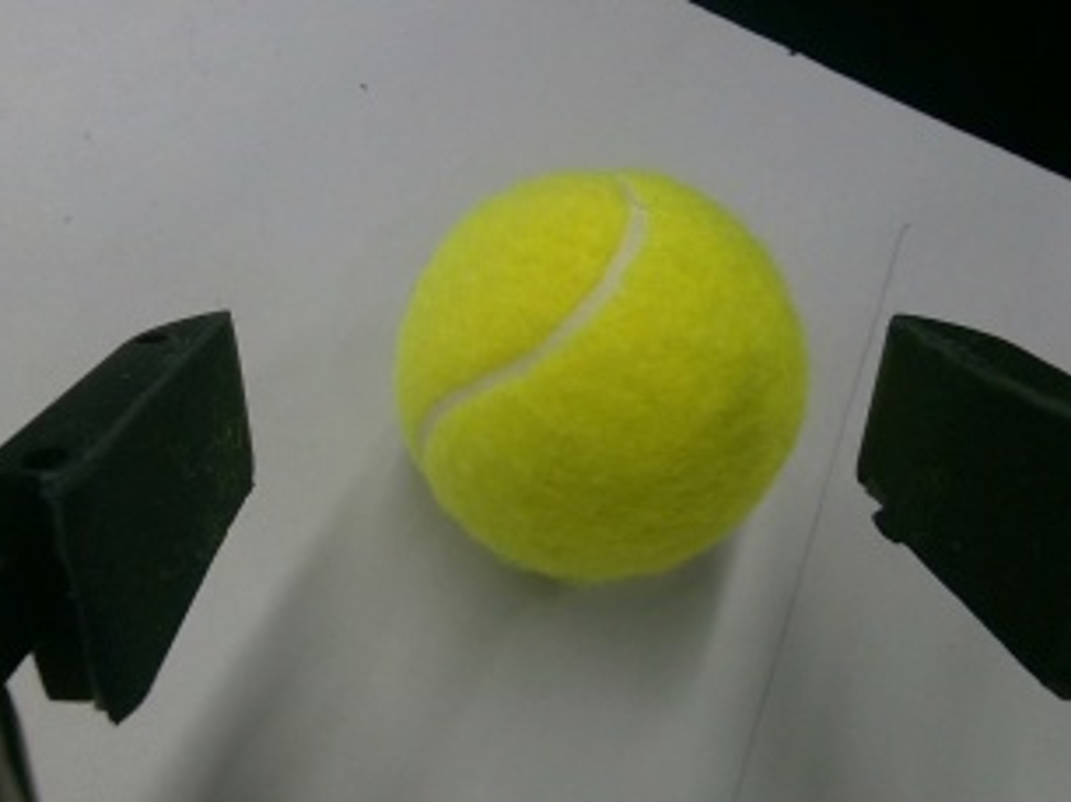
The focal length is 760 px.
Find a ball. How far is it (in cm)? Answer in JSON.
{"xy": [603, 372], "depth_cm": 9.7}
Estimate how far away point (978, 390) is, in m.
0.070
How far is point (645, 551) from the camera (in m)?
0.110
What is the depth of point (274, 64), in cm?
20.4
